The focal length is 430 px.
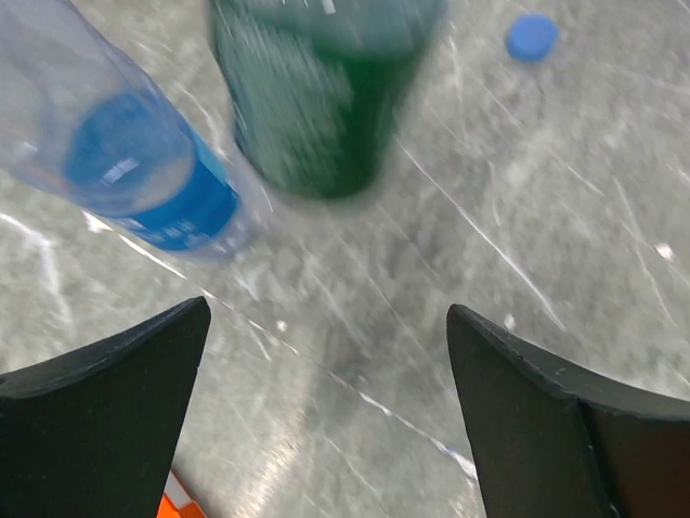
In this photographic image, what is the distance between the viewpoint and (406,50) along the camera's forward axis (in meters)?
0.095

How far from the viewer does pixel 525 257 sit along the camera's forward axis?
0.880 ft

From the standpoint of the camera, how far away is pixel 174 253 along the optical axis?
25.0cm

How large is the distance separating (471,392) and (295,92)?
0.096 m

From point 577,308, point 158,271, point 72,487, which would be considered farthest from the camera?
point 158,271

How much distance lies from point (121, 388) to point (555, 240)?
258 mm

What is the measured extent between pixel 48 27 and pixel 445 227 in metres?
0.223

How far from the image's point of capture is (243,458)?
25.3 centimetres

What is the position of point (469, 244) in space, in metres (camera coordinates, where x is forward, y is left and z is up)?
(0.274, -0.080, 0.009)

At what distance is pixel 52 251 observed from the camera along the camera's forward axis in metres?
0.304

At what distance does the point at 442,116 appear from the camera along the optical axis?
30.1 centimetres

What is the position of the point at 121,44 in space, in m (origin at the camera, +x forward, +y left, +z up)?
(0.351, 0.187, 0.179)

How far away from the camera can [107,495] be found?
0.088 meters

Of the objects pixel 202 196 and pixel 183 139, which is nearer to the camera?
pixel 183 139

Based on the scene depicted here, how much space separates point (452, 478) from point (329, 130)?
0.703 feet

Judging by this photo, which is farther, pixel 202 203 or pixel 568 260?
pixel 568 260

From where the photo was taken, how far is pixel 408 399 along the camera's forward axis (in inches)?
9.94

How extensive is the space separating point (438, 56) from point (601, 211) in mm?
160

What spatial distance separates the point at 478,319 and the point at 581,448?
0.059m

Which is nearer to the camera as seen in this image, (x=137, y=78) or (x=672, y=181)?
(x=137, y=78)

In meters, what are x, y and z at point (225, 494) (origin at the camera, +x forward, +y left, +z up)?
(0.248, 0.071, -0.140)

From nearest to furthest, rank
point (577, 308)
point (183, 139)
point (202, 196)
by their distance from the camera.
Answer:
point (183, 139)
point (202, 196)
point (577, 308)

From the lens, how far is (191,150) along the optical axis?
0.190 m
